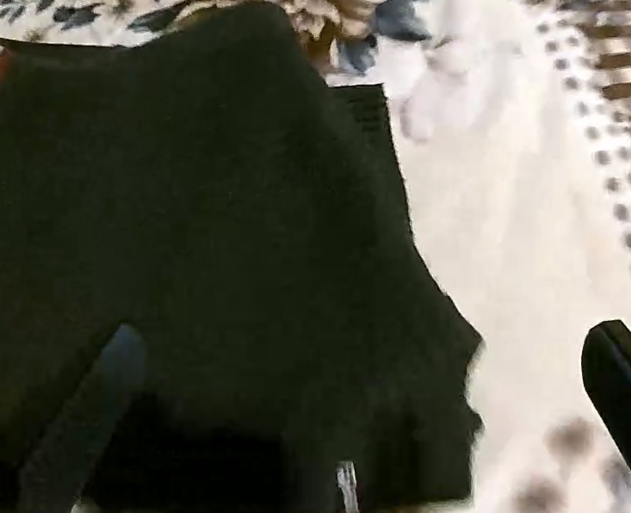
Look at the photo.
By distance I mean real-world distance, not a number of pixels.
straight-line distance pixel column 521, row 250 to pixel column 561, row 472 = 14.2 centimeters
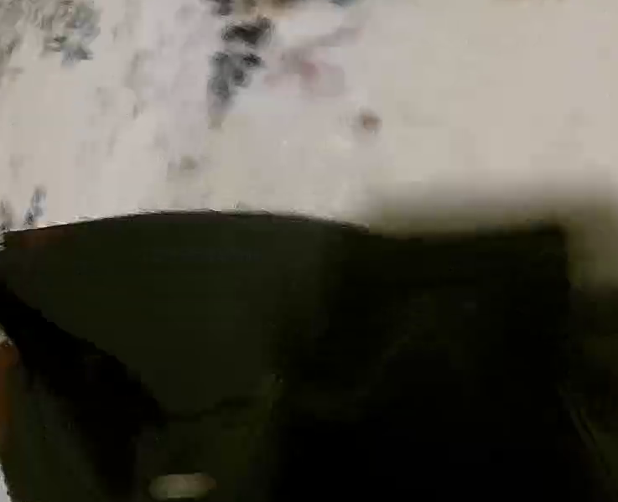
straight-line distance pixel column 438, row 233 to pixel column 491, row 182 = 2.5 centimeters
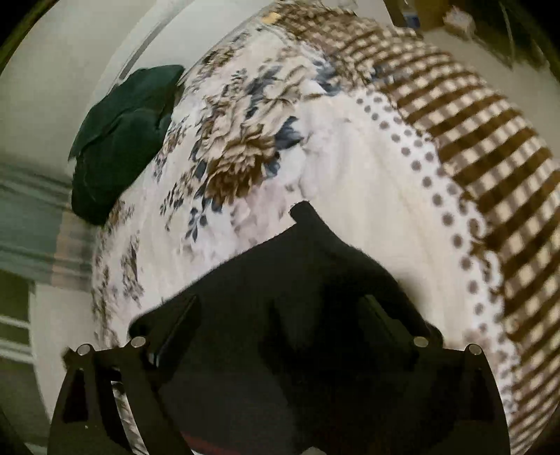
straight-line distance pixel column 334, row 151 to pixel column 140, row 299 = 54.5 centimeters
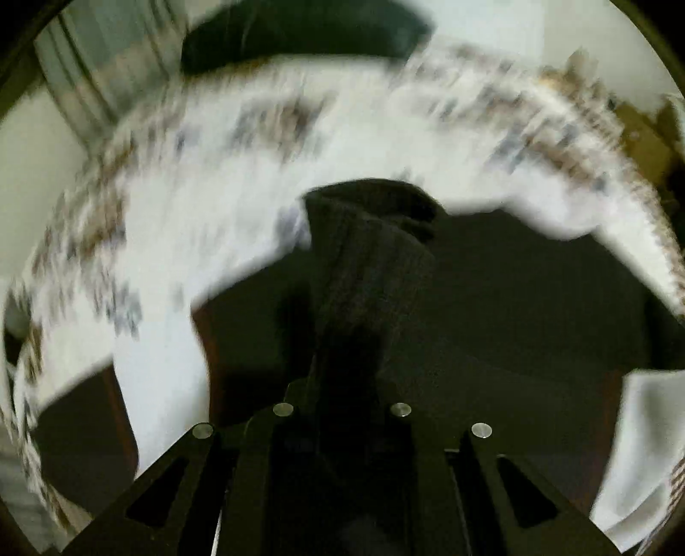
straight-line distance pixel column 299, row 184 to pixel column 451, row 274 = 21.2 centimeters
